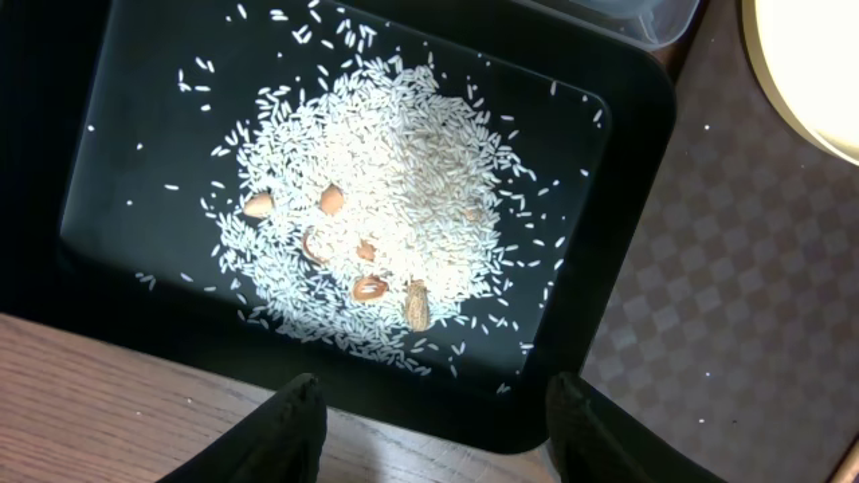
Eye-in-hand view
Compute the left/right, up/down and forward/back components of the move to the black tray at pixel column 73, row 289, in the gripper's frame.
left by 17.7 cm, down by 4.2 cm, forward by 11.0 cm
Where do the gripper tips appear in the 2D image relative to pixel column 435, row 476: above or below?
above
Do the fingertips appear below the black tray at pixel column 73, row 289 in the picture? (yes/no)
yes
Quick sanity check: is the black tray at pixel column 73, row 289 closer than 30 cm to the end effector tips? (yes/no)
yes
